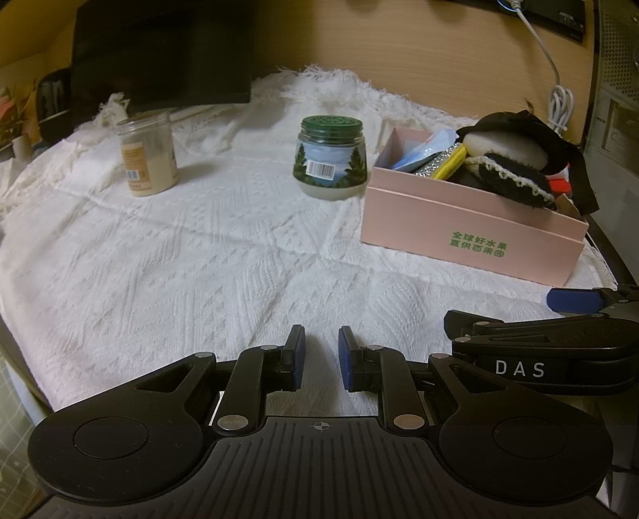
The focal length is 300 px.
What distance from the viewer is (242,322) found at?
16.6 centimetres

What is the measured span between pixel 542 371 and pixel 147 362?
185 millimetres

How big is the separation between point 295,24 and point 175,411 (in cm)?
60.8

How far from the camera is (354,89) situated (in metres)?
0.434

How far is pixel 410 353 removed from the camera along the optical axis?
150 millimetres

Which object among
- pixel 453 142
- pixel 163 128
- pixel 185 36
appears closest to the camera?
pixel 453 142

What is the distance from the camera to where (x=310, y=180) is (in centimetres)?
29.2

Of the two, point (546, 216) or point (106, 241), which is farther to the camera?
point (106, 241)

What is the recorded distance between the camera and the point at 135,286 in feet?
0.616

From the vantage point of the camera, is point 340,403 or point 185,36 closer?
point 340,403

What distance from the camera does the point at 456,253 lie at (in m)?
0.220

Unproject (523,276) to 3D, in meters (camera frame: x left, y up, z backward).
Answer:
(-0.169, -0.010, -0.208)

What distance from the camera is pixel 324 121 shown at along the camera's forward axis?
285mm

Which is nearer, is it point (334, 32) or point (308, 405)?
point (308, 405)

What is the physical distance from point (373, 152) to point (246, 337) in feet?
1.292

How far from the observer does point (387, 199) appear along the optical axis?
21.9 centimetres

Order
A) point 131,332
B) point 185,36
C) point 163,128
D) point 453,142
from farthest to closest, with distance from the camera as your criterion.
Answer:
1. point 185,36
2. point 163,128
3. point 453,142
4. point 131,332

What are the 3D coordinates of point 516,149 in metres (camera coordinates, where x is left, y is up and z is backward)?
(-0.150, 0.088, -0.181)

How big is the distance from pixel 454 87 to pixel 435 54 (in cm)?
6.7

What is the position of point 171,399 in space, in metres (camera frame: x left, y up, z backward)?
(0.038, -0.035, -0.064)

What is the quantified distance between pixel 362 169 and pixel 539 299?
211 millimetres

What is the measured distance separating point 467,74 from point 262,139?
1.221ft

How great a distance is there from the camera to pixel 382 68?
0.426 metres
